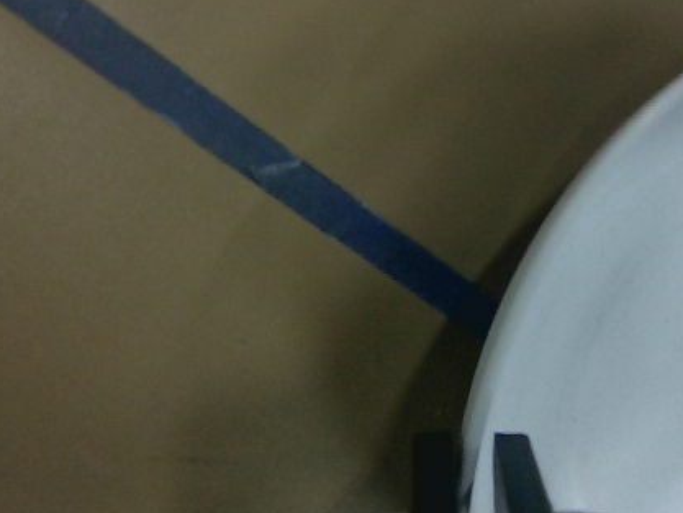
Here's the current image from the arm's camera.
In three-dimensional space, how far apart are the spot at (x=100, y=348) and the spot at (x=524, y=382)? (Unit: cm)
9.3 cm
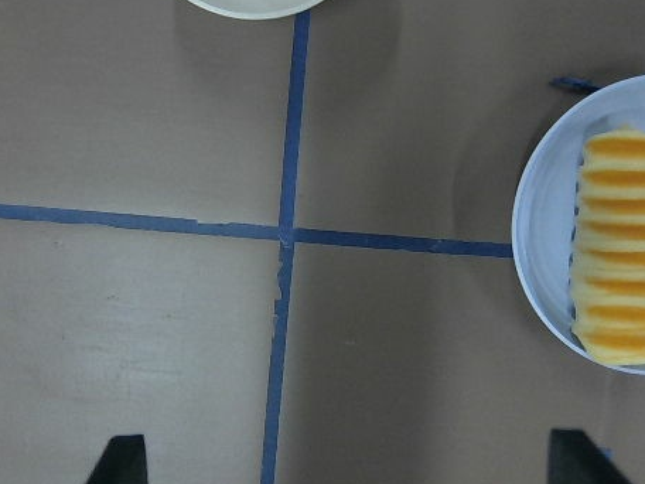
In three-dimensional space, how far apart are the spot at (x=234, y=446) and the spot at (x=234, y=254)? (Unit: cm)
13.9 cm
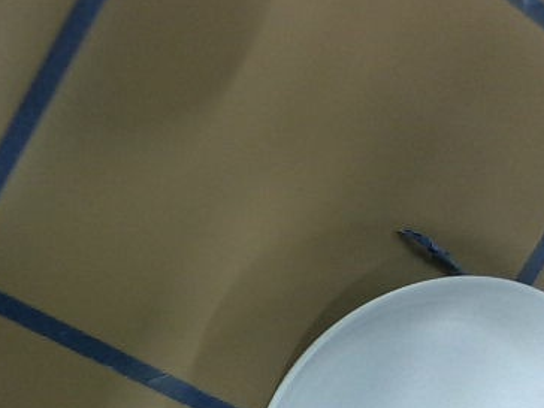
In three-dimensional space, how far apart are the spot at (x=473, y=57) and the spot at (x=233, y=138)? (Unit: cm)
11.9 cm
